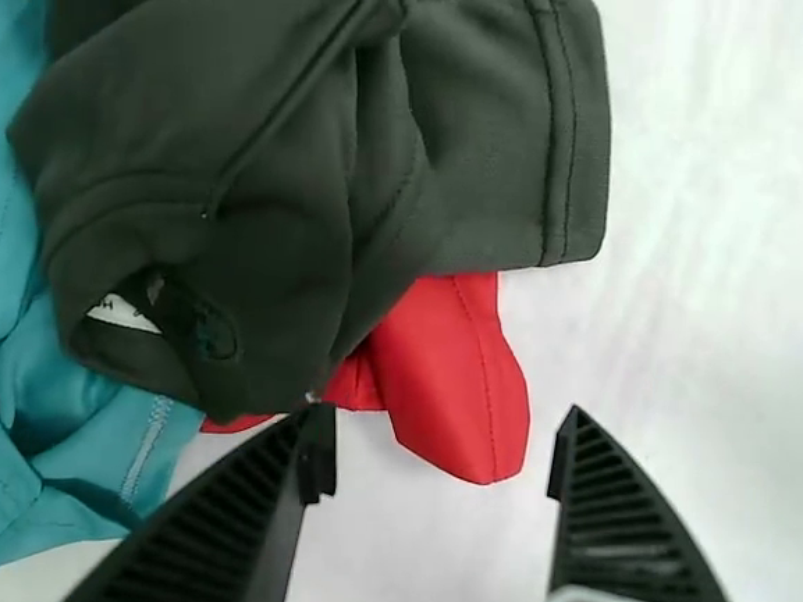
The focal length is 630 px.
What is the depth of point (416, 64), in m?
0.174
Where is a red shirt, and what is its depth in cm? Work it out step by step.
Pixel: (450, 377)
Edges: (410, 451), (497, 302)
Size in pixels = sqrt((497 - 410)^2 + (451 - 302)^2) = 173 px
True size: about 5.6 cm
Distance from the camera = focal length * true size / size in pixels = 630 * 5.6 / 173 = 20.4 cm
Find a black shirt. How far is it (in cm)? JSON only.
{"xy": [340, 181], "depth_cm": 14.9}
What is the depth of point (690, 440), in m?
0.202
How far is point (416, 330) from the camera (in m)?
0.185
